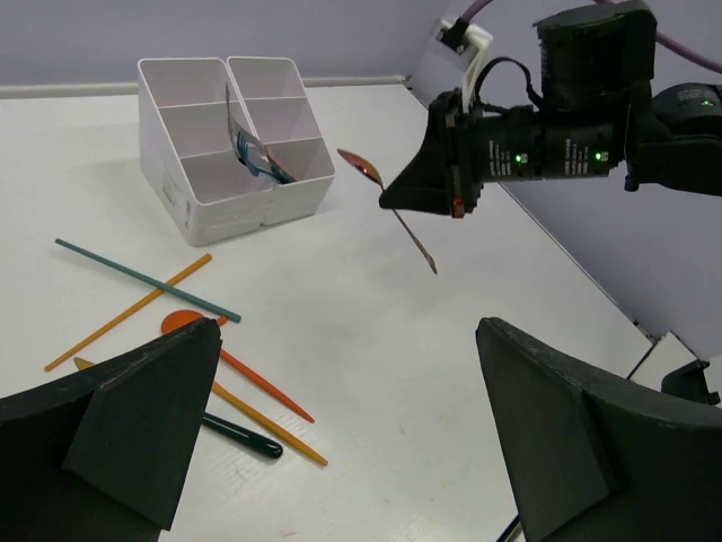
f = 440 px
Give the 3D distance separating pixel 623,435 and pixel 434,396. 44.3 centimetres
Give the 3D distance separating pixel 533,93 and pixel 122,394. 35.0 centimetres
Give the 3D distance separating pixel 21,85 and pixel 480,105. 56.4 centimetres
